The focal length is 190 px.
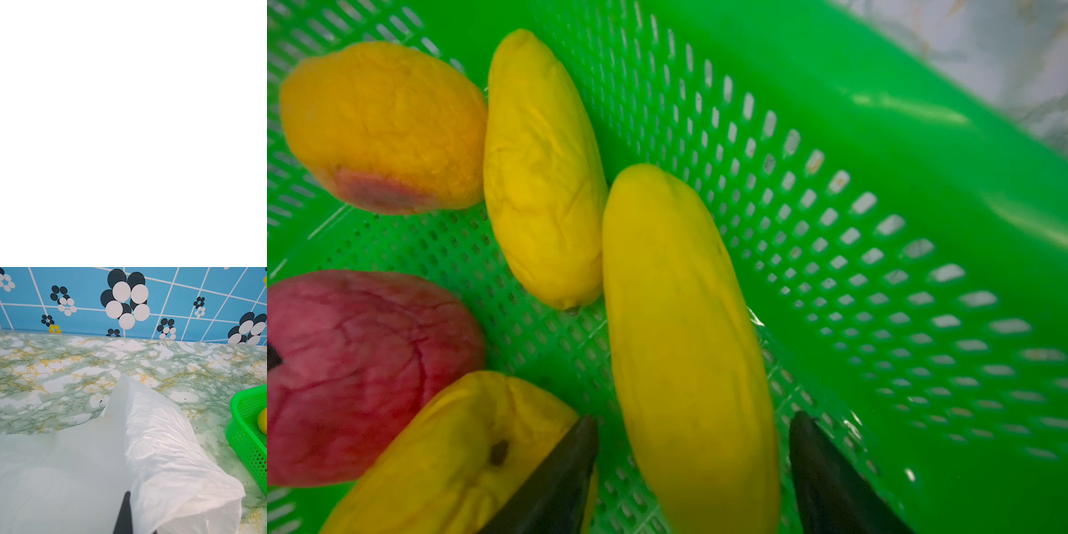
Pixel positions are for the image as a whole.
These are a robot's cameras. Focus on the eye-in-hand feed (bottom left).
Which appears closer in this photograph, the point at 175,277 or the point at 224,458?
the point at 224,458

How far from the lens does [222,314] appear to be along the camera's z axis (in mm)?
658

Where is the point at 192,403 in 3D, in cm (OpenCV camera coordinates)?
(16.0, 0.6, 50.6)

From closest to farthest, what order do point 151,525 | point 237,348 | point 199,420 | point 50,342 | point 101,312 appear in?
1. point 151,525
2. point 199,420
3. point 50,342
4. point 101,312
5. point 237,348

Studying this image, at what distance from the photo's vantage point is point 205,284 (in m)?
0.57

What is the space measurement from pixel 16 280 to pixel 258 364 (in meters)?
0.81

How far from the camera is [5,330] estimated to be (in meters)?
0.56

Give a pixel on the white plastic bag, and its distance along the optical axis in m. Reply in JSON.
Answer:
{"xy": [158, 427], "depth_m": 0.129}

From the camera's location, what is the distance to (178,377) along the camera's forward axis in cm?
55.5

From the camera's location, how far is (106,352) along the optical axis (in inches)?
22.33

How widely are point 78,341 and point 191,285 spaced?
15.14 inches

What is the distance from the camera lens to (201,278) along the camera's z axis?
1.826 feet

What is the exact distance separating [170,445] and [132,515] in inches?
1.94

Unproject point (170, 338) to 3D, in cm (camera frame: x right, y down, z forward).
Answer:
(14.1, -22.1, 69.7)

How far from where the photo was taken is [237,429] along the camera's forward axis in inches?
15.64

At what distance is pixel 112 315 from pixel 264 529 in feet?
2.05

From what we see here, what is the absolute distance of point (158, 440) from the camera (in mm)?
117

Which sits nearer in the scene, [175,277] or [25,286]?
[25,286]
